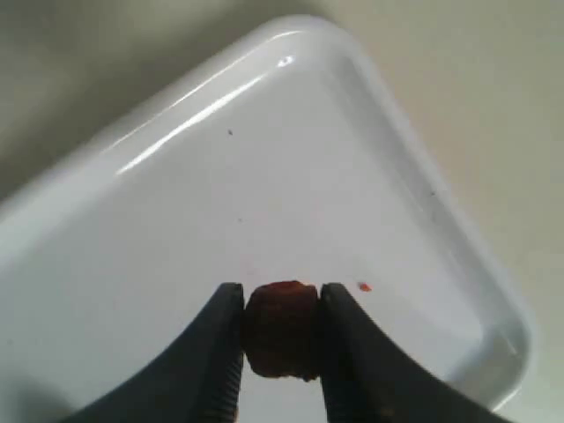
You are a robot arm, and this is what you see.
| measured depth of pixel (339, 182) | 183 mm. |
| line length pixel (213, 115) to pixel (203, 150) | 14 mm. |
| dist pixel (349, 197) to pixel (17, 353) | 147 mm. |
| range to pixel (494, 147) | 195 mm. |
